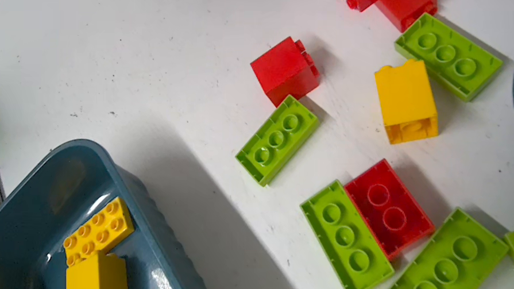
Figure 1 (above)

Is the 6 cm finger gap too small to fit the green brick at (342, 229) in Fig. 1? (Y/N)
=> N
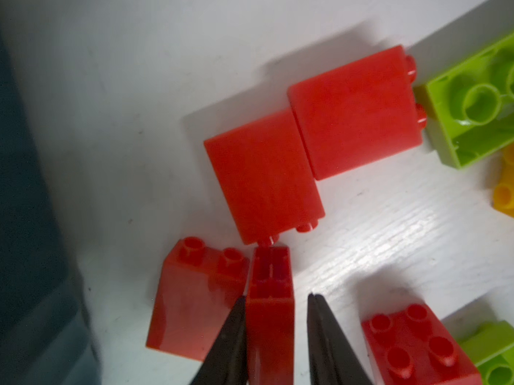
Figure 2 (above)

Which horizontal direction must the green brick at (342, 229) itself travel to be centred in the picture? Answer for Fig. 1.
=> left
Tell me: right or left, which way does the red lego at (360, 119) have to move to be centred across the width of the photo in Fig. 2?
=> left
